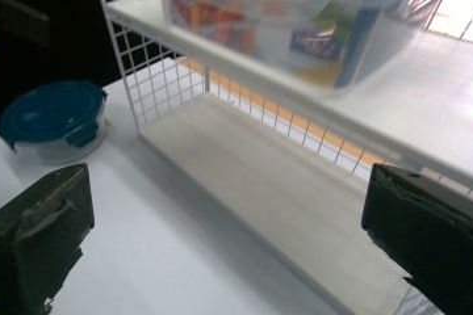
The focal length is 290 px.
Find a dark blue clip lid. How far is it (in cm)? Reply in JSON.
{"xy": [50, 121], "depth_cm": 41.1}
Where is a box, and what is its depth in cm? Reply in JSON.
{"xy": [292, 32], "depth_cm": 16.7}
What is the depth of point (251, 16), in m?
0.182
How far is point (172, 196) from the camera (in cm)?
38.4
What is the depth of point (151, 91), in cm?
55.7
